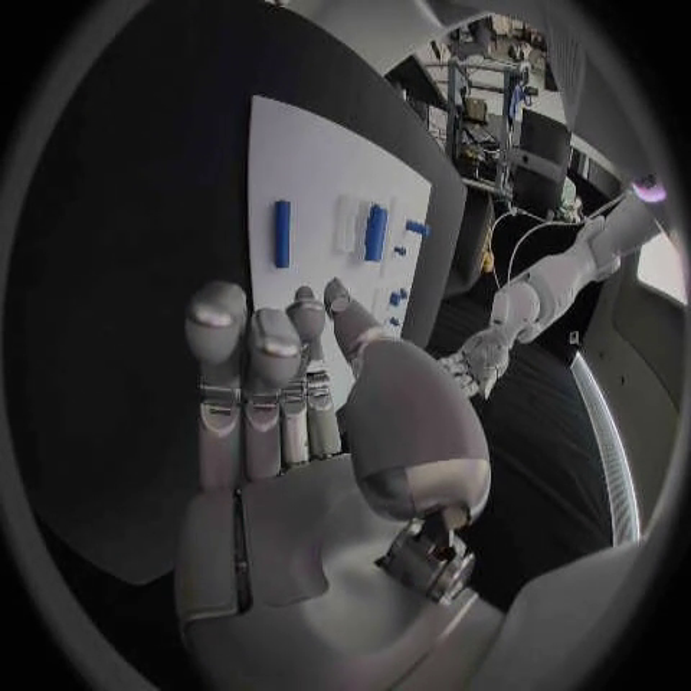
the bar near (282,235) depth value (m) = 0.159
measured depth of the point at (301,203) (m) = 0.174
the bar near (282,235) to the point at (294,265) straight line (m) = 0.042
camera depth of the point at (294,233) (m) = 0.184
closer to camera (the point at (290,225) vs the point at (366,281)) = point at (290,225)
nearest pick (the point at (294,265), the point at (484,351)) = point at (294,265)
